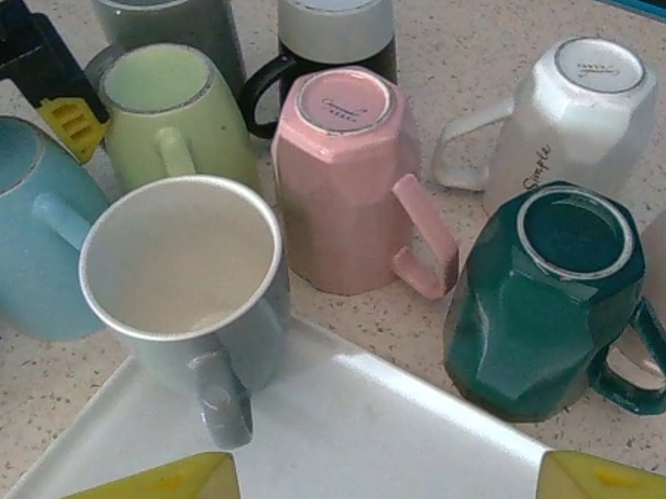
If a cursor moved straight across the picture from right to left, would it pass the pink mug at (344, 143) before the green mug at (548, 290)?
no
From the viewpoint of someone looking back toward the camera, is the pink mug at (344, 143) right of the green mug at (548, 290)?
yes
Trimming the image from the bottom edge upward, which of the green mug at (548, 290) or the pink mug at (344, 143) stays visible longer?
the pink mug
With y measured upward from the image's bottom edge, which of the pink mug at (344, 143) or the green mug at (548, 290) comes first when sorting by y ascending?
the green mug
